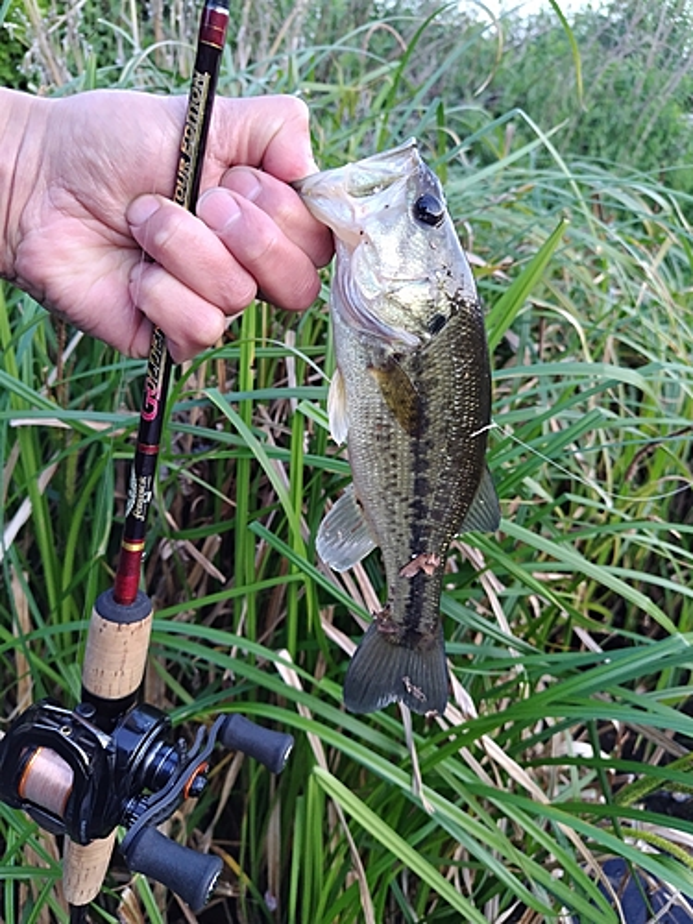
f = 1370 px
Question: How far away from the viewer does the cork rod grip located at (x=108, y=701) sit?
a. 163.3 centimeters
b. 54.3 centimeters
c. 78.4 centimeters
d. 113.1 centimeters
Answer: b

